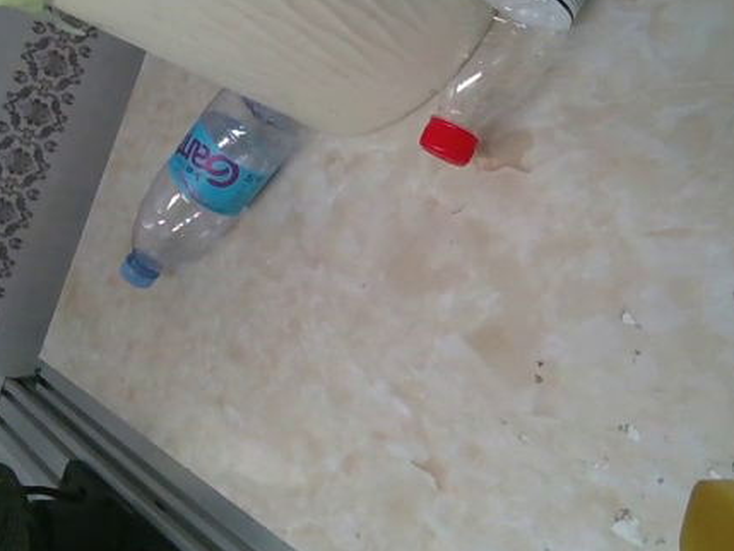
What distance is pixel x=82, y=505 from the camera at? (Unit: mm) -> I'd say 542 millimeters.
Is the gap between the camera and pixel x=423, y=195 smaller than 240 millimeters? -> No
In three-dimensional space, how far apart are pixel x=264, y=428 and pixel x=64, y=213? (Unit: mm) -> approx 467 millimeters
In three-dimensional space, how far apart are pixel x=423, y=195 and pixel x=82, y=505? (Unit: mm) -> It's about 374 millimeters.
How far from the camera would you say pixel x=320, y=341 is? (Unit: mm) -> 467 millimeters, roughly.
